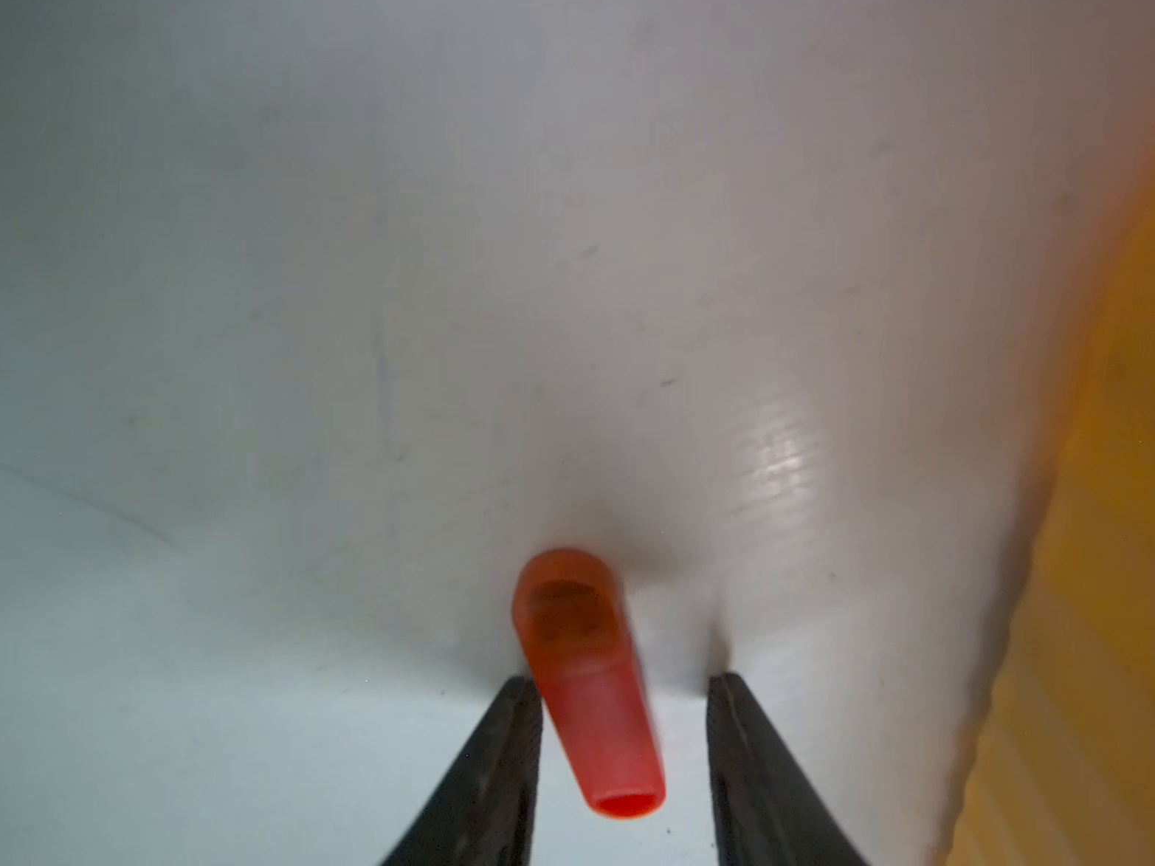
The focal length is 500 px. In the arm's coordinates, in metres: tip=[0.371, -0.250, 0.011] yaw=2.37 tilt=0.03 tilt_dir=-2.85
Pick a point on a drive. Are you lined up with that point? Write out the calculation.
Drive: at (586, 684)
Going straight down, the gripper lands at: (631, 699)
Gap right in the image ≈ -0.008 m
Gap up in the image ≈ 0.011 m
Image right, in the arm's axes = (cos(yaw), sin(yaw)) = (cos(2.37), sin(2.37)) = (-0.717, 0.697)
Image up, in the arm's axes = (-sin(yaw), cos(yaw)) = (-0.697, -0.717)
Move = gap right · image right + gap up · image up = -0.008 · (-0.717, 0.697) + 0.011 · (-0.697, -0.717) = (-0.002, -0.013) m
Goal = tip + move = (0.371, -0.250) + (-0.002, -0.013) = (0.369, -0.263) m
Distance to move = √((-0.002)² + (-0.013)²) = 0.013 m
Lined up (within 0.02 m)? 0.013 < 0.02, so yes
